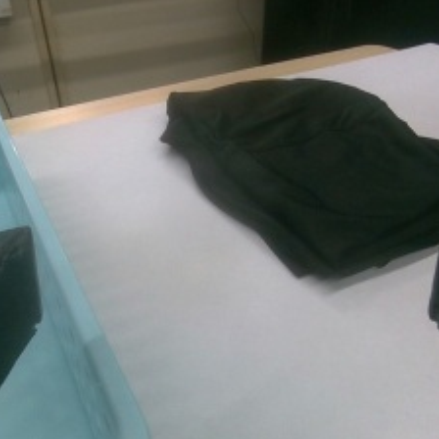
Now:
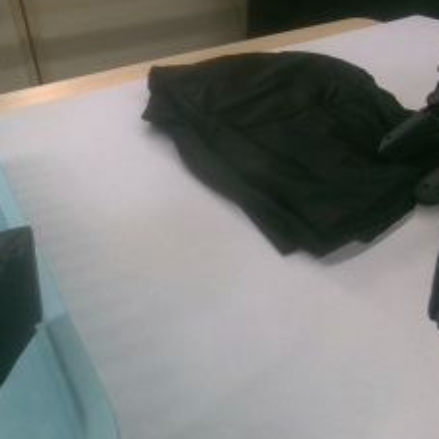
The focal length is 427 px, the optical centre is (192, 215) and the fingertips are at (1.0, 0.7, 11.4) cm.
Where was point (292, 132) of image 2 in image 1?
[305, 156]
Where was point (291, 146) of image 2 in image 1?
[303, 171]
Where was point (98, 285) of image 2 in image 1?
[119, 301]
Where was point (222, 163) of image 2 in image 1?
[236, 187]
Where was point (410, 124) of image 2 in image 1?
[423, 151]
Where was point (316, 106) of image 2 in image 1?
[329, 132]
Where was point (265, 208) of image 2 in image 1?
[275, 232]
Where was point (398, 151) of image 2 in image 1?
[411, 179]
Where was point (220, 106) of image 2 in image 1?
[235, 130]
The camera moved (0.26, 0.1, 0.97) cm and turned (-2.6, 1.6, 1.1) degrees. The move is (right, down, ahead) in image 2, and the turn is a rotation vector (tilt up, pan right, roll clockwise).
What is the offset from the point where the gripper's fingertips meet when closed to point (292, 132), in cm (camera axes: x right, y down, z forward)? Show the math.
Match in image 1: (305, 156)
Lens distortion: small
Corrected for the turn = (305, 156) rotated by (2.6, -1.6, -1.1) degrees = (292, 135)
Disparity in y = 135 - 132 = 3 px, too small to triangulate
Estimated depth: about 30.9 cm
Right of the camera = (x - centre x) * depth / focal length = (292 - 192) * 30.9 / 427 = 7.2 cm
Down from the camera = (y - centre y) * depth / focal length = (132 - 215) * 30.9 / 427 = -6.0 cm
From the fingertips = (right, down, depth) - fingertips = (7.2, -6.0, 30.9) - (1.0, 0.7, 11.4) = (6.2, -6.7, 19.5) cm
Between the fingers? no
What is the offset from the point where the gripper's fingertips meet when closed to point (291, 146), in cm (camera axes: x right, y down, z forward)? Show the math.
Match in image 1: (303, 171)
Lens distortion: small
Corrected for the turn = (303, 171) rotated by (2.6, -1.6, -1.1) degrees = (290, 150)
Disparity in y = 150 - 146 = 4 px, too small to triangulate
Estimated depth: about 29.3 cm
Right of the camera = (x - centre x) * depth / focal length = (291 - 192) * 29.3 / 427 = 6.8 cm
Down from the camera = (y - centre y) * depth / focal length = (146 - 215) * 29.3 / 427 = -4.7 cm
From the fingertips = (right, down, depth) - fingertips = (6.8, -4.7, 29.3) - (1.0, 0.7, 11.4) = (5.8, -5.4, 17.9) cm
Between the fingers? no
